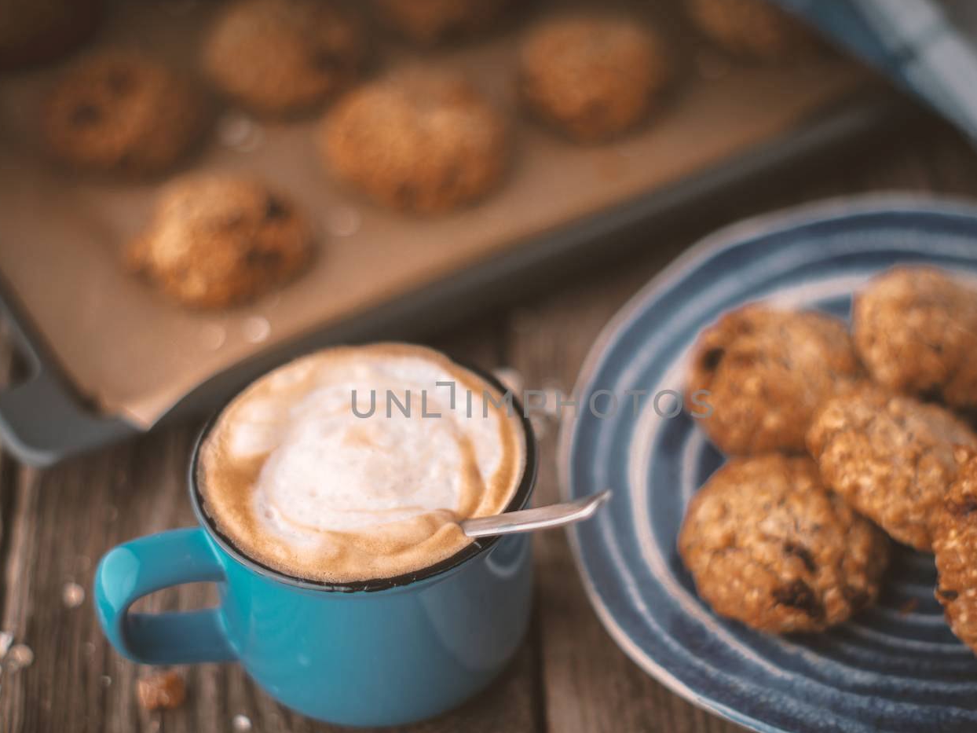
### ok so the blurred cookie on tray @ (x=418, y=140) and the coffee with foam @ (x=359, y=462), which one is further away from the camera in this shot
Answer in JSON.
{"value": "blurred cookie on tray"}

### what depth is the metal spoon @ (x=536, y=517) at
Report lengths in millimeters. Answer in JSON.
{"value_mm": 326}

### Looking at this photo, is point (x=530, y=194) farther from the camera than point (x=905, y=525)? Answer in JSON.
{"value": true}

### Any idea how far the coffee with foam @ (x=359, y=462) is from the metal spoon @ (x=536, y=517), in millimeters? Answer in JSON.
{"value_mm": 45}

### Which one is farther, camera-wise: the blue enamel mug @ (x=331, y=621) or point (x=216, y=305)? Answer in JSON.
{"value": "point (x=216, y=305)"}

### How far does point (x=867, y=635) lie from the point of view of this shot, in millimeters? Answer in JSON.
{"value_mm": 364}

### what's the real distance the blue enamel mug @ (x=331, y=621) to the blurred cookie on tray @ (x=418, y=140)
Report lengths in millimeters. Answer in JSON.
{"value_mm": 249}

